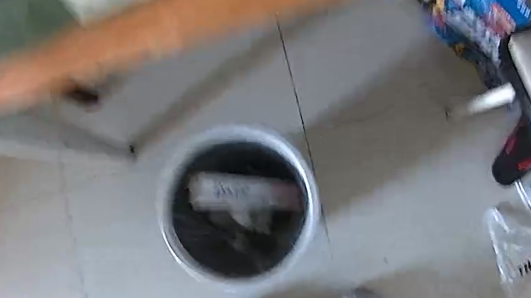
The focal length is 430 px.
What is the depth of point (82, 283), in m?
0.988
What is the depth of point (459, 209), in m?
0.822
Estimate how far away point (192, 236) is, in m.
0.712
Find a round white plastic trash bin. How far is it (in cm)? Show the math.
Position in the image: (210, 149)
Edge pixels: (239, 125), (239, 287)
Size in the image = 287 - 125 = 162 px
Actual size: about 24.9 cm
Depth = focal length * actual size / size in the image = 430 * 24.9 / 162 = 66.1 cm
